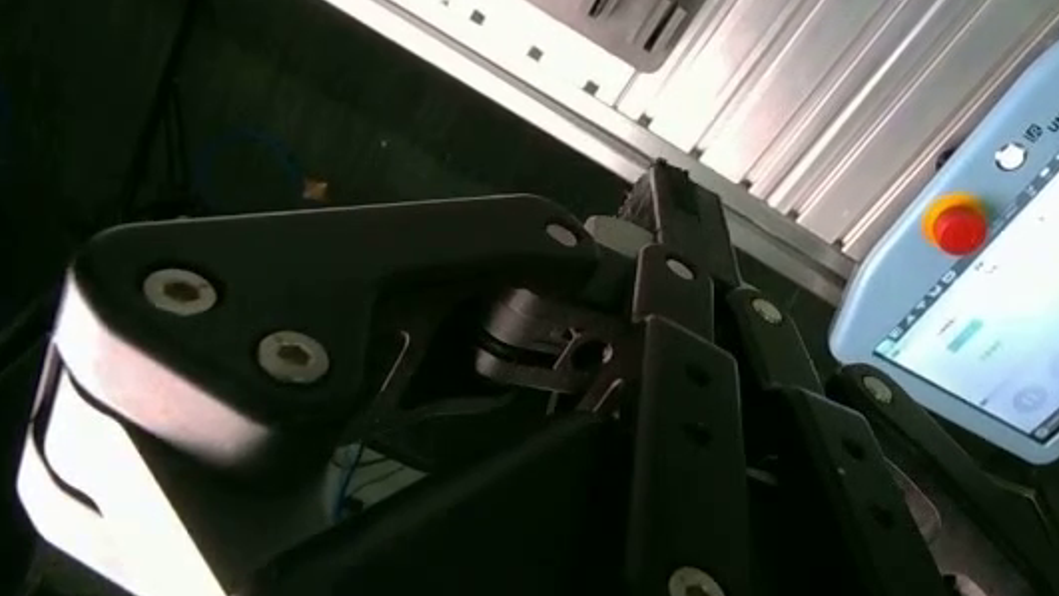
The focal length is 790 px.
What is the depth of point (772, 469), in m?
0.10
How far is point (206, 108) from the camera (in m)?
1.41
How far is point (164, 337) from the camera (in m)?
0.07
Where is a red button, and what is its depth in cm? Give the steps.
Position in the image: (962, 228)
Endpoints: (935, 242), (983, 218)
Size in the image = sqrt((983 - 935)**2 + (242 - 218)**2) = 54 px
True size ~ 3.0 cm
Depth = focal length * true size / size in the image = 790 * 3.0 / 54 = 43.9 cm
